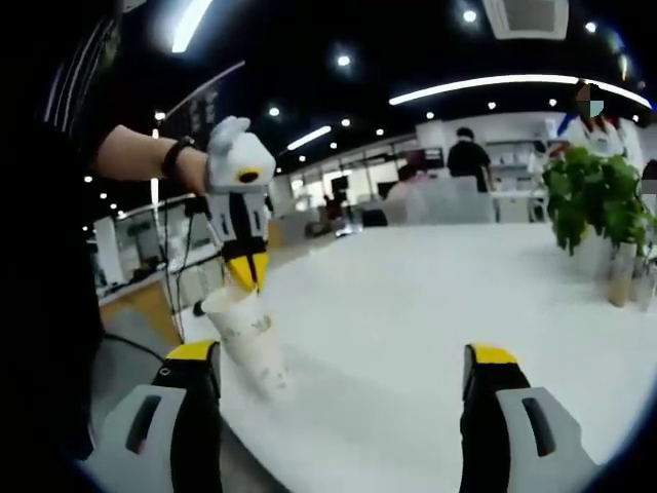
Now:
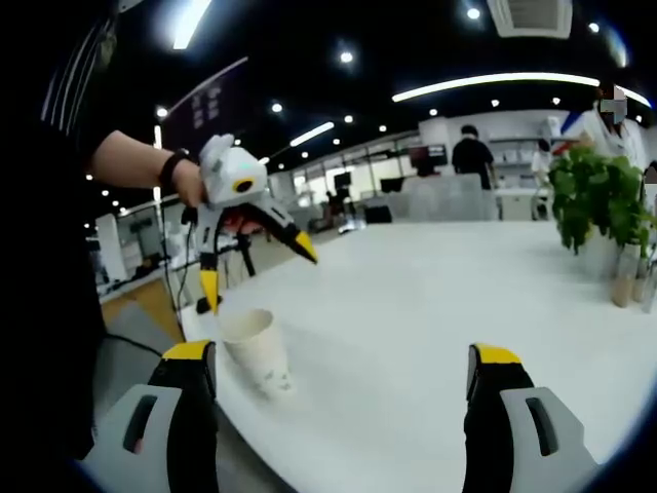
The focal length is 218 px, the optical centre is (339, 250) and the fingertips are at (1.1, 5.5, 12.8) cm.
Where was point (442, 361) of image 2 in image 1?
[437, 361]
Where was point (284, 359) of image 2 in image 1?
[281, 358]
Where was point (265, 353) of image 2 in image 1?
[260, 351]
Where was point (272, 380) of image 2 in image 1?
[268, 379]
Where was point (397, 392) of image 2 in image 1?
[392, 393]
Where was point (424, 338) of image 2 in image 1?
[419, 339]
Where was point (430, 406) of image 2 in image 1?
[425, 406]
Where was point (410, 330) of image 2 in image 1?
[404, 331]
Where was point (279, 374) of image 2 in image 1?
[275, 372]
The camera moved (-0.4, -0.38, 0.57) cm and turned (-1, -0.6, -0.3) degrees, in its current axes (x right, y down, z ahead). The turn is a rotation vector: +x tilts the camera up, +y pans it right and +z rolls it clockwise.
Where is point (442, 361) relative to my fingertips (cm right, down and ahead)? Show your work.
Same point in image 1: (437, 361)
Lens distortion: too large to triangulate
Depth ≈ 24.4 cm
Right of the camera ≈ 14.0 cm
Down from the camera ≈ 15.0 cm
Offset = (right, down, depth) − fingertips = (14.0, 15.0, 24.4) − (1.1, 5.5, 12.8) = (12.9, 9.5, 11.6) cm
Between the fingers? no
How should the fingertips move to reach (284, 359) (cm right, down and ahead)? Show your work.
Same point in image 1: (281, 358)
Lens distortion: too large to triangulate
Depth ≈ 23.6 cm
Right of the camera ≈ -6.6 cm
Down from the camera ≈ 13.4 cm
Offset = (right, down, depth) − fingertips = (-6.6, 13.4, 23.6) − (1.1, 5.5, 12.8) = (-7.7, 7.9, 10.8) cm
Between the fingers? no
